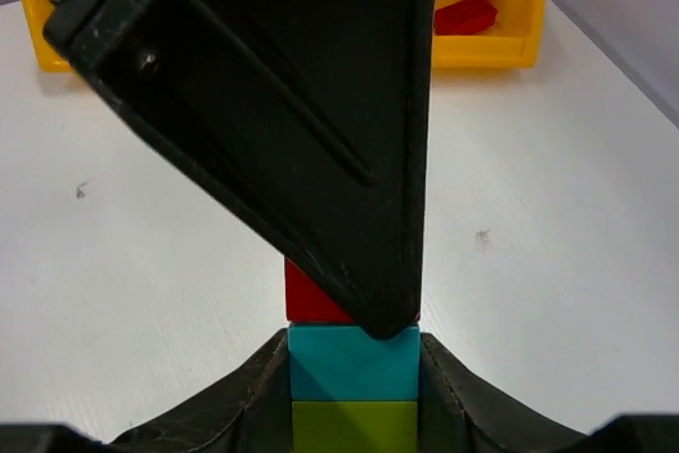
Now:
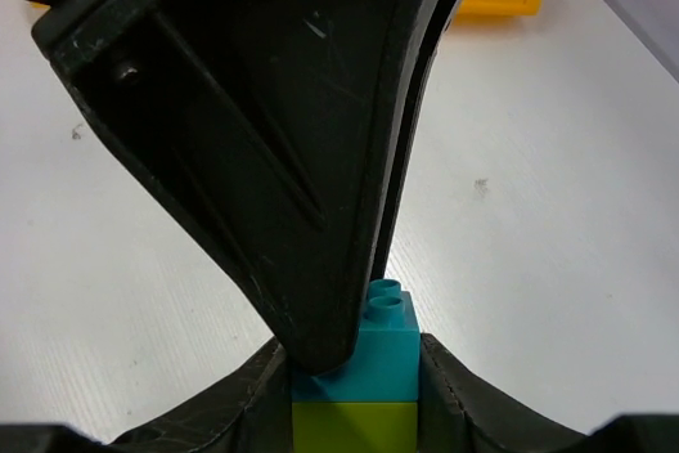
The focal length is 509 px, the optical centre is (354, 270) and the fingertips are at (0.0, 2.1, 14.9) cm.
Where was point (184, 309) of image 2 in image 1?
[182, 369]
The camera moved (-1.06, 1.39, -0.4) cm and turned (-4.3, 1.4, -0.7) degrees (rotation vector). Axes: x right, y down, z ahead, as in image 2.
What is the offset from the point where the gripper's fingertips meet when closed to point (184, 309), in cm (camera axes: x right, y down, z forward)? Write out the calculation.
Match in image 1: (182, 369)
Lens distortion: small
Corrected for the turn = (182, 369) rotated by (4.3, -1.4, 0.7) degrees = (169, 328)
Parallax in y = 328 − 309 = 19 px
Pixels from centre = 328 − 270 = 58 px
Depth = (focal length × move down − pixels from centre × move ahead) ÷ parallax = (509 × 1.39 − 58 × (-0.4)) ÷ 19 = (707.51 − (-23.2)) ÷ 19 = 730.71 ÷ 19 = 38.5 cm
Right of the camera = (x − centre x) × depth ÷ focal length = (184 − 354) × 38.5 ÷ 509 = -12.9 cm
Down from the camera = (y − centre y) × depth ÷ focal length = (309 − 270) × 38.5 ÷ 509 = 2.9 cm
From the fingertips = (right, down, depth) − fingertips = (-12.9, 2.9, 38.5) − (0.0, 2.1, 14.9) = (-12.9, 0.8, 23.6) cm
If I closed now, would that point be between the fingertips? no
